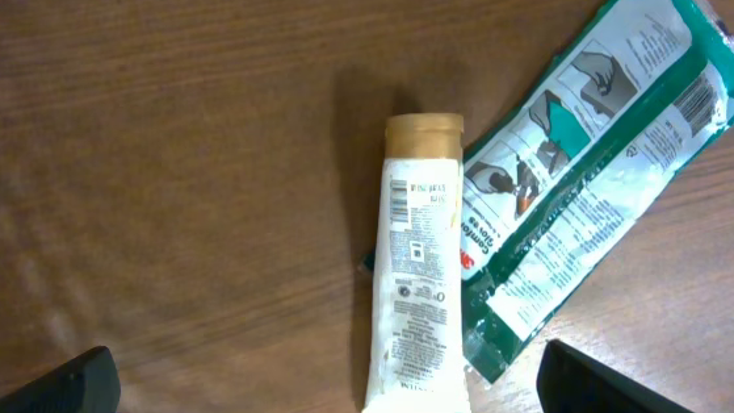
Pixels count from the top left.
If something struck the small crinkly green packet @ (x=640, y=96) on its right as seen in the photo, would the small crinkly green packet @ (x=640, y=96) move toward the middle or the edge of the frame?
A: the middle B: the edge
A: the middle
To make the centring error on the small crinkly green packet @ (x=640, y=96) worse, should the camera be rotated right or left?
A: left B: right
A: left
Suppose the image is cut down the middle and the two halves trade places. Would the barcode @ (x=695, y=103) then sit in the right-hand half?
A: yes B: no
B: no
